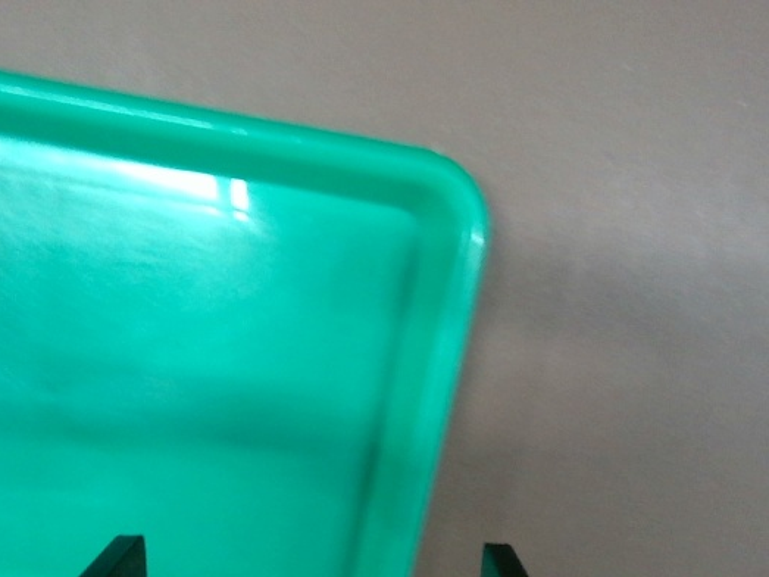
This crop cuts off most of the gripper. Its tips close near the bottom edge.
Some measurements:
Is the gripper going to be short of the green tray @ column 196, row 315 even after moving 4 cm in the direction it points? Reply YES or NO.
YES
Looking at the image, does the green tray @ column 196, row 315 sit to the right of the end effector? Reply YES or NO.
NO
